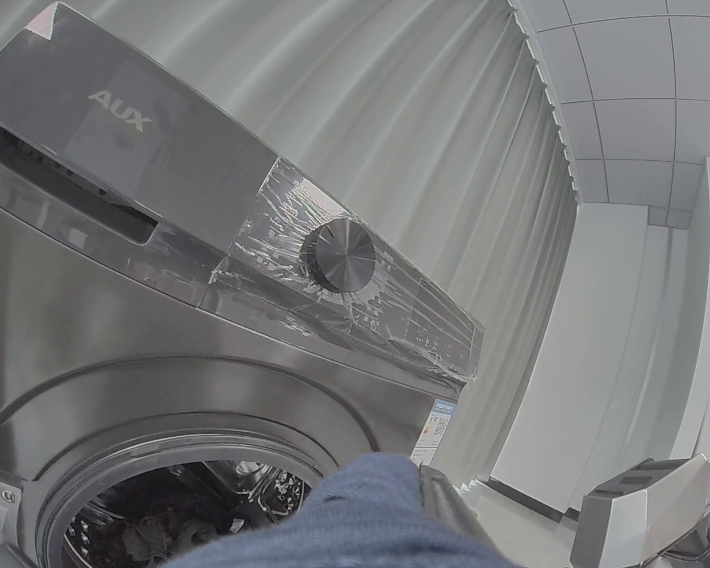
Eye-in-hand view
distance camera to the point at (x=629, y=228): 210.6 centimetres
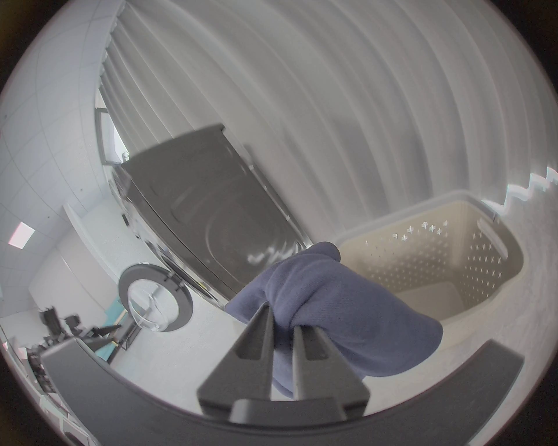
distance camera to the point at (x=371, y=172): 52.9 centimetres
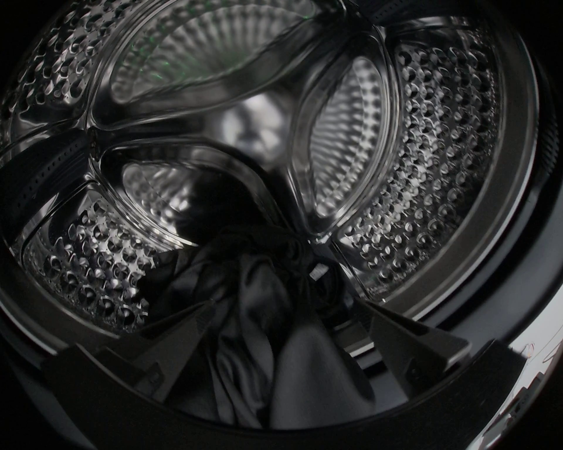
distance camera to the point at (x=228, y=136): 15.8 centimetres
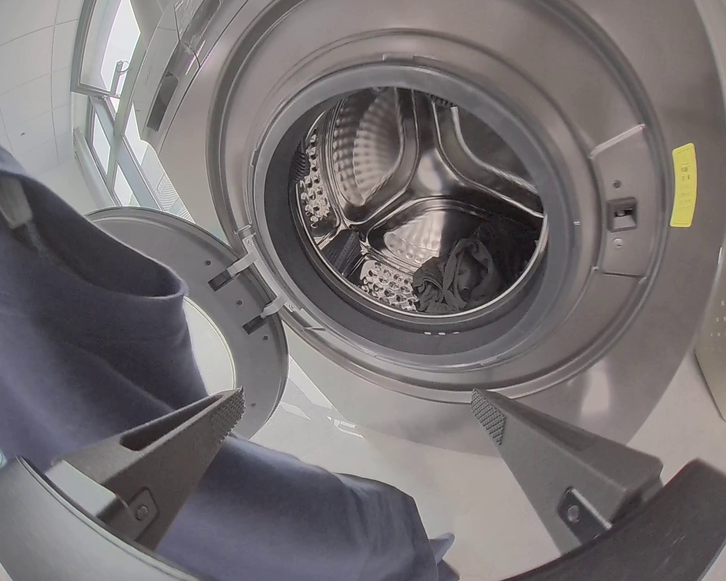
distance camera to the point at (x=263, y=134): 18.7 centimetres
